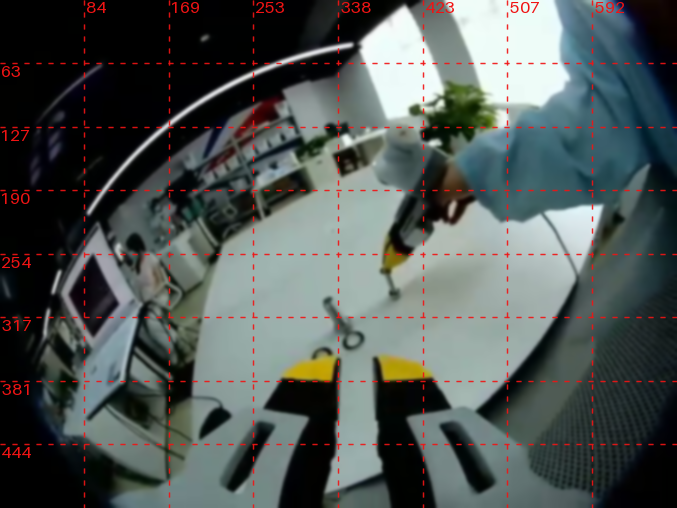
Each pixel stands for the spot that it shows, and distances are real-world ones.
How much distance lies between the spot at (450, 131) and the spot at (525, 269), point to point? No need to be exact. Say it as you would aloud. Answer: Seventy centimetres
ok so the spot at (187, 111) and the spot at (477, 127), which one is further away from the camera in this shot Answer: The spot at (187, 111)
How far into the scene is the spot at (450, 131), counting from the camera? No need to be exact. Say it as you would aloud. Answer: Seventy-four centimetres
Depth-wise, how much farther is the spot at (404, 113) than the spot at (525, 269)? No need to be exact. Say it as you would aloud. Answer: Three hundred thirteen centimetres
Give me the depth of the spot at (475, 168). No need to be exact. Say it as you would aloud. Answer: Twenty centimetres
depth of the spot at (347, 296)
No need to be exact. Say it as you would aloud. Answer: Forty-two centimetres
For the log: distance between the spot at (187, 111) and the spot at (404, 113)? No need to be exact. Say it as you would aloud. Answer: Four hundred forty-four centimetres
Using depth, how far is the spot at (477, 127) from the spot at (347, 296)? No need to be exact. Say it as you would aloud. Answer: Eighty-six centimetres
